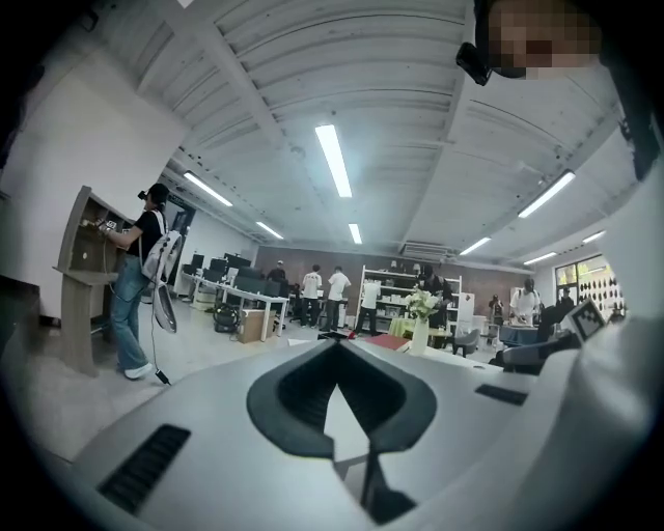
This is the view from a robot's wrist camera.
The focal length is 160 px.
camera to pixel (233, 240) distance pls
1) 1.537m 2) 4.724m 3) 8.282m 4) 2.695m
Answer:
2
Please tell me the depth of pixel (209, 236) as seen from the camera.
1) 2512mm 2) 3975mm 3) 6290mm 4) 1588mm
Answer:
2
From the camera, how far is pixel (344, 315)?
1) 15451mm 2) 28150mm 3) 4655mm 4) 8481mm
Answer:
3
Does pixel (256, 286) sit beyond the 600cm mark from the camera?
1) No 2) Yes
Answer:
1
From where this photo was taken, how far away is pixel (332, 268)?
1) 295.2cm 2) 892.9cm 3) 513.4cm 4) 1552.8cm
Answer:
3
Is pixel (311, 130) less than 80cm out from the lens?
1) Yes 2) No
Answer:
2
